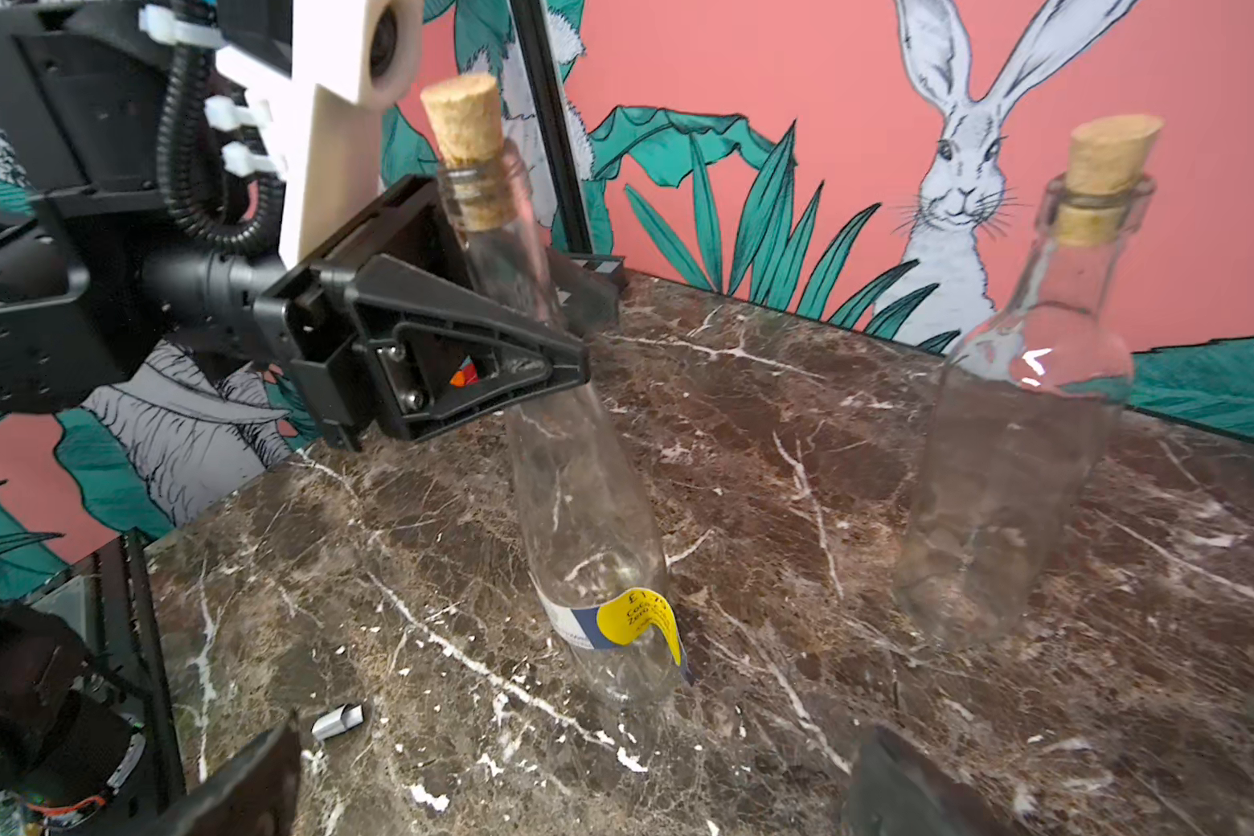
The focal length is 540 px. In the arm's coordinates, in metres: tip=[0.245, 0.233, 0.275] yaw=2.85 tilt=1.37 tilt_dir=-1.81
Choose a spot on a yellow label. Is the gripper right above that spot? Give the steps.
Yellow label: at (639, 608)
Going straight down, the gripper lands: below the picture
Gap right in the picture ≈ 0.003 m
Gap up in the picture ≈ 0.121 m
Picture right, in the arm's axes = (cos(yaw), sin(yaw)) = (cos(2.85), sin(2.85)) = (-0.958, 0.287)
Picture up, in the arm's axes = (-sin(yaw), cos(yaw)) = (-0.287, -0.958)
Move = gap right * picture right + gap up * picture up = 0.003 * (-0.958, 0.287) + 0.121 * (-0.287, -0.958) = (-0.038, -0.115) m
New position = tip + move = (0.245, 0.233) + (-0.038, -0.115) = (0.207, 0.118) m
Length of the move = sqrt((-0.038)^2 + (-0.115)^2) = 0.121 m
Lined up (within 0.02 m)? 0.121 >= 0.02, so no
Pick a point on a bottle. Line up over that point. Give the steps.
Bottle: at (1036, 374)
Going straight down, the gripper lands: below the picture
Gap right in the picture ≈ 0.179 m
Gap up in the picture ≈ 0.147 m
Picture right, in the arm's axes = (cos(yaw), sin(yaw)) = (cos(2.85), sin(2.85)) = (-0.958, 0.287)
Picture up, in the arm's axes = (-sin(yaw), cos(yaw)) = (-0.287, -0.958)
Move = gap right * picture right + gap up * picture up = 0.179 * (-0.958, 0.287) + 0.147 * (-0.287, -0.958) = (-0.214, -0.089) m
New position = tip + move = (0.245, 0.233) + (-0.214, -0.089) = (0.031, 0.144) m
Length of the move = sqrt((-0.214)^2 + (-0.089)^2) = 0.232 m
Lined up before moving (within 0.02 m)? 0.232 >= 0.02, so no
